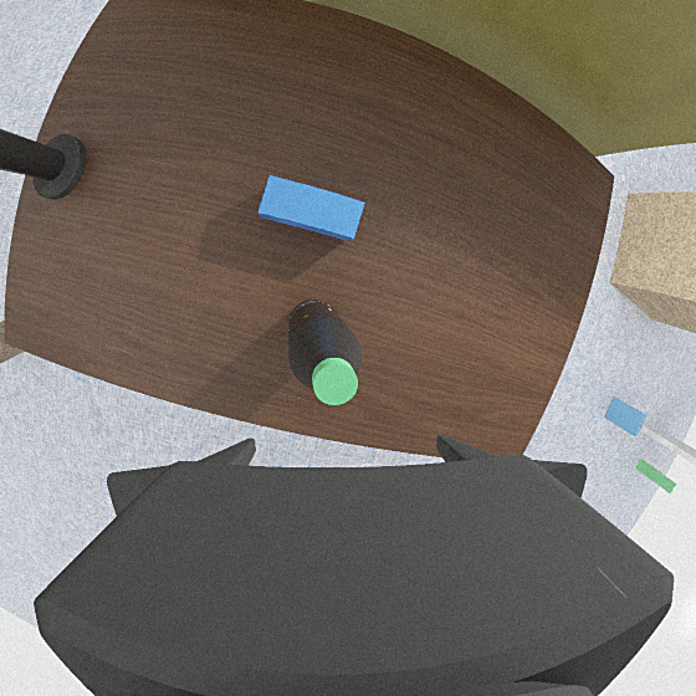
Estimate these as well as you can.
**hey which is further back, the bottle located at (322, 347) or the block located at (311, 208)
[1] the block [2] the bottle**
[1] the block

**Would you say the point at (34, 164) is behind the point at (55, 320), depth-wise, from the camera's view?
[1] No [2] Yes**
[1] No

**Who is nearer to the camera, the point at (11, 470) or the point at (182, 97)?
[1] the point at (11, 470) [2] the point at (182, 97)**
[2] the point at (182, 97)

**How far is the point at (577, 377) from me, looking through this camera?
[1] 60.0 inches [2] 31.0 inches**
[1] 60.0 inches

**what depth is the point at (160, 142) at
[1] 2.8 inches [2] 5.8 inches [3] 11.9 inches [4] 24.7 inches**
[3] 11.9 inches

